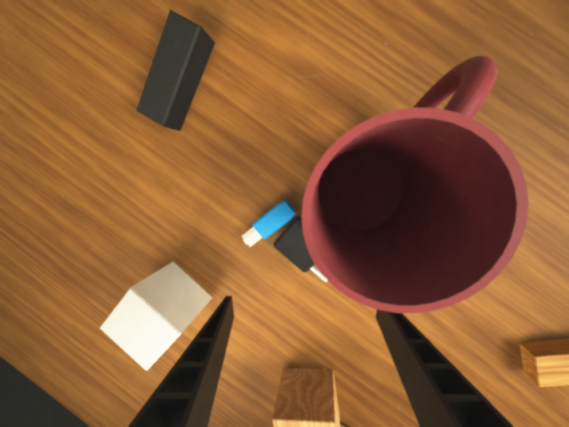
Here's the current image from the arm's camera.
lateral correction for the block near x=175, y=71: Left.
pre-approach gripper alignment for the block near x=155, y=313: 0.110 metres to the left, then 0.034 metres down.
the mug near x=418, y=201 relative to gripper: 0.071 metres to the right, then 0.054 metres up, then 0.032 metres forward.
